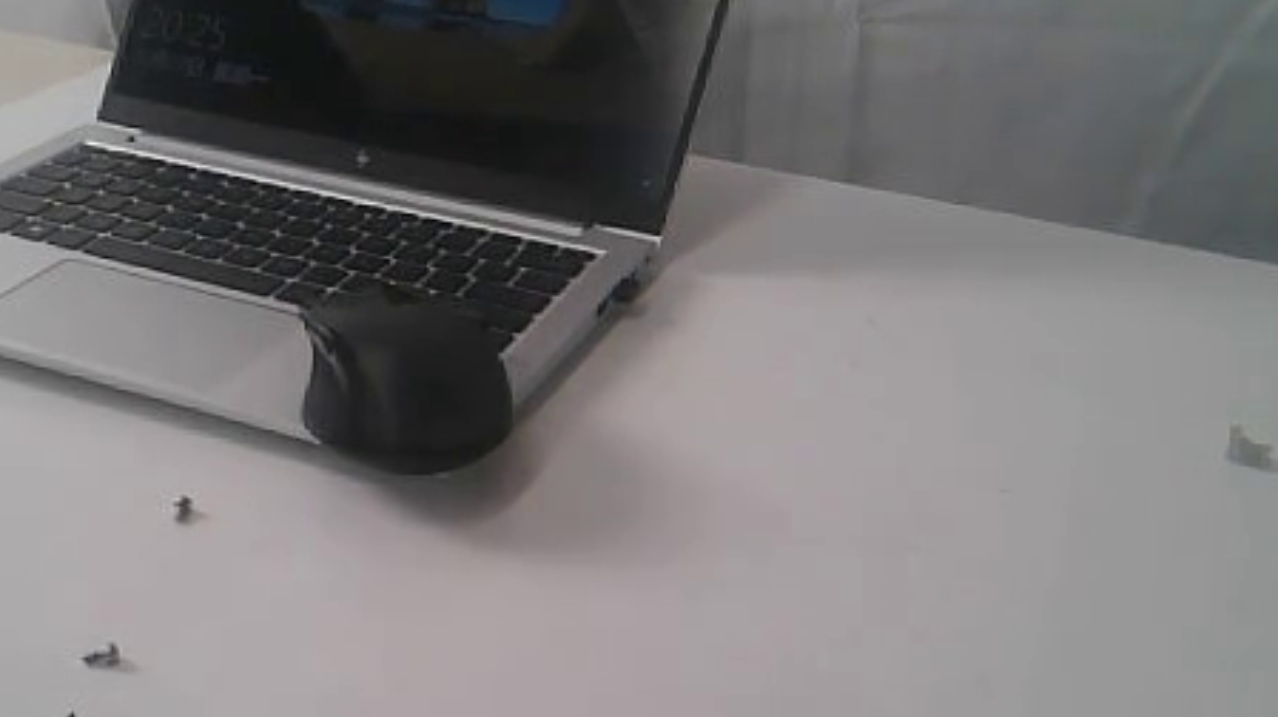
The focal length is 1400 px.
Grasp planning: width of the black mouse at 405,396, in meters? Close to 0.064 m.
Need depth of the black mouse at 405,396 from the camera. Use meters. It's 0.440 m away.
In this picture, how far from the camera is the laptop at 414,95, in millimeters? Somewhere near 640 mm.
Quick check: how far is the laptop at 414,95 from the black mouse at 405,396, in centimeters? Around 25.2 cm.
